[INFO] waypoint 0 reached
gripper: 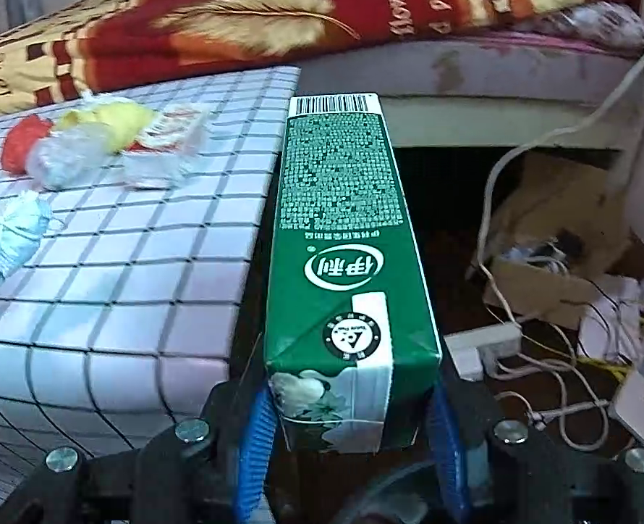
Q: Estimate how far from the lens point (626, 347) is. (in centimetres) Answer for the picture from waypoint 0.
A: around 65.6 cm
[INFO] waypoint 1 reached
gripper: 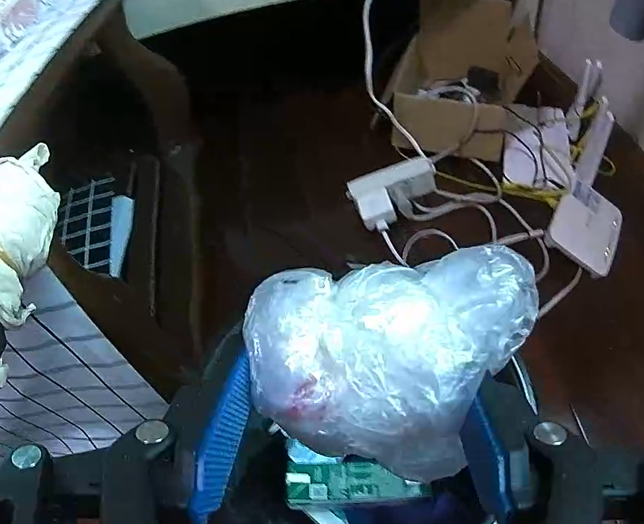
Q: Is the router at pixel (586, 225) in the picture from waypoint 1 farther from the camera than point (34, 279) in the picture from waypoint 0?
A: yep
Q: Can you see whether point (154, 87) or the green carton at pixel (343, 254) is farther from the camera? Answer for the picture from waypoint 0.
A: point (154, 87)
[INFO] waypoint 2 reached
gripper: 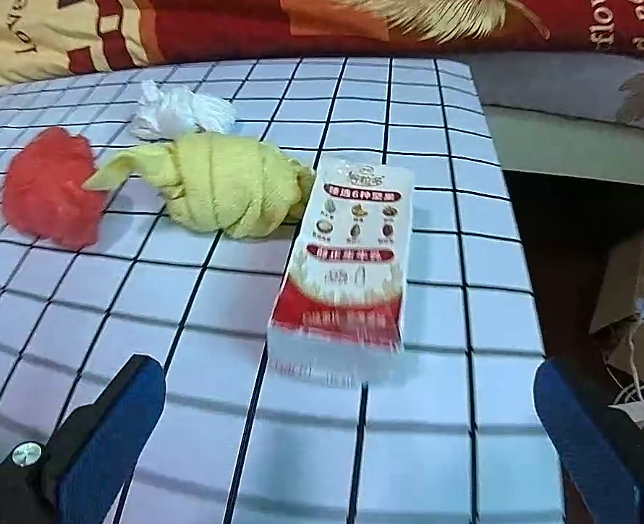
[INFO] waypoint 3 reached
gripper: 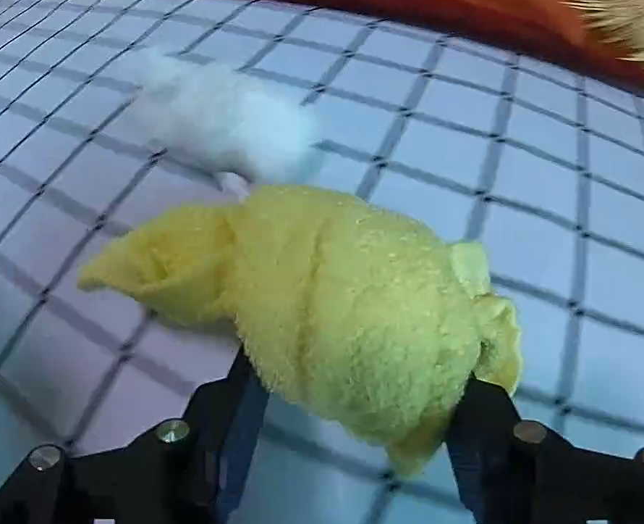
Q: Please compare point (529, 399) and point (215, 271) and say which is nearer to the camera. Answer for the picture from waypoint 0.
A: point (215, 271)
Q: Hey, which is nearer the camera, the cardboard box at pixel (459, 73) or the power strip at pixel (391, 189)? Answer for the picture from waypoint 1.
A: the power strip
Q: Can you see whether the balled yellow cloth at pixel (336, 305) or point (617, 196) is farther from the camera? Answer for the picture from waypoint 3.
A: point (617, 196)
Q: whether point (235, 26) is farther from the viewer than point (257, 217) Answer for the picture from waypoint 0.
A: yep
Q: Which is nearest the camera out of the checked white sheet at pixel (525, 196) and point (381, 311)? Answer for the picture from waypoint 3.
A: point (381, 311)
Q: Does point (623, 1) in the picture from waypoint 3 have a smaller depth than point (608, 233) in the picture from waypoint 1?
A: yep
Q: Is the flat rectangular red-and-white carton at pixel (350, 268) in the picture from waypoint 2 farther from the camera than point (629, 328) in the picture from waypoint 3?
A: yep
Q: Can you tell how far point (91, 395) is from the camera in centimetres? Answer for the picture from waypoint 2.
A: around 18.5 cm
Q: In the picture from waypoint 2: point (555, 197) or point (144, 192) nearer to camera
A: point (144, 192)
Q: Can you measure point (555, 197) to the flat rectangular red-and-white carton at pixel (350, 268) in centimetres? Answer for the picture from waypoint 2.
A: around 91.9 cm
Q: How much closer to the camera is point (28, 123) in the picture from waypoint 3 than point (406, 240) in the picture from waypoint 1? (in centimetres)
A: 44.8 cm
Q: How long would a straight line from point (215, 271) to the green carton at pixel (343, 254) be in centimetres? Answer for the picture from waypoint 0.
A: around 17.6 cm
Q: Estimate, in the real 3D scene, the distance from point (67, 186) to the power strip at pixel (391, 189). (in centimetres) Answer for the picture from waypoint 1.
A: around 57.6 cm
